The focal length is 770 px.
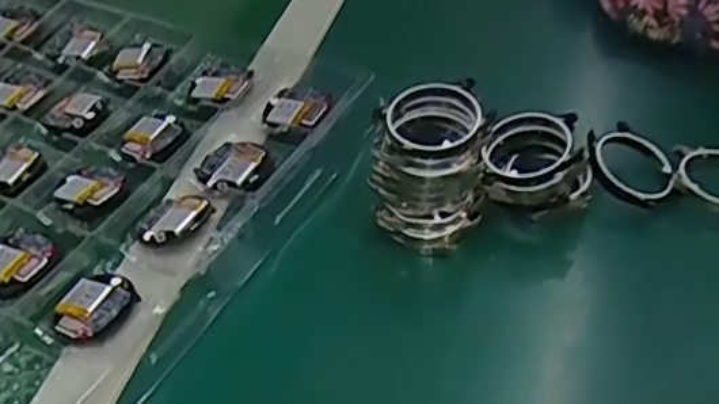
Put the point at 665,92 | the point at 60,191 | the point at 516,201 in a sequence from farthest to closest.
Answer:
the point at 665,92, the point at 60,191, the point at 516,201

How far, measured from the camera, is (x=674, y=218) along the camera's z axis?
39.8 centimetres

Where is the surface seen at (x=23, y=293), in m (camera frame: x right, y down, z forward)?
(-0.181, 0.049, 0.413)

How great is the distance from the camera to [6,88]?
54.6 cm

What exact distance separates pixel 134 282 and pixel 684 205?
0.941ft

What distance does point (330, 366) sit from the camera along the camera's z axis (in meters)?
0.476

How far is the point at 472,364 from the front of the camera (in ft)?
1.495

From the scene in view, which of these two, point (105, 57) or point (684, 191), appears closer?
point (684, 191)

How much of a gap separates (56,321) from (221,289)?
87 mm

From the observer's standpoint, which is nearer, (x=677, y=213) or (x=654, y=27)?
(x=677, y=213)

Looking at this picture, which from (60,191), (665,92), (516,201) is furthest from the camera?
(665,92)

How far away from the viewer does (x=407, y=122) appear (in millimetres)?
393

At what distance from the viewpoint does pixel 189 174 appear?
0.459m

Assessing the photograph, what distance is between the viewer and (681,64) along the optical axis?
0.489 metres

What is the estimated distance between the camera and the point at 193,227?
41.8 centimetres

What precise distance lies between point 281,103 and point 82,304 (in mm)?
173

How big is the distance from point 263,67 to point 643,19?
25.1 cm

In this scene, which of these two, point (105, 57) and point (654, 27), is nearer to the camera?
point (654, 27)

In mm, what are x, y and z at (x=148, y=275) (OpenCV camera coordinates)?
(-110, 38, 399)

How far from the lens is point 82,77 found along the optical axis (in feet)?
1.793

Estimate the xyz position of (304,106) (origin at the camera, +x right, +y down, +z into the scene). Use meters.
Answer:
(-0.034, -0.060, 0.478)

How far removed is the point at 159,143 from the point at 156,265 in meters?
0.105

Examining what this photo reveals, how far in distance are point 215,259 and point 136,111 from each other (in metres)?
0.162
